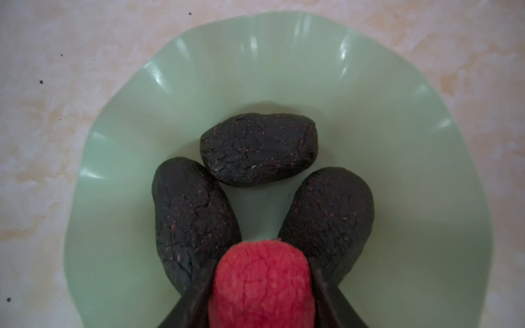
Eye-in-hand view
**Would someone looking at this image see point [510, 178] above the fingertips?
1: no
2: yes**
2

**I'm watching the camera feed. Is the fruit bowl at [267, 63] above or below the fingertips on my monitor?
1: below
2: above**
2

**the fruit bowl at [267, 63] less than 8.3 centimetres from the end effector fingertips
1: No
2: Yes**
1

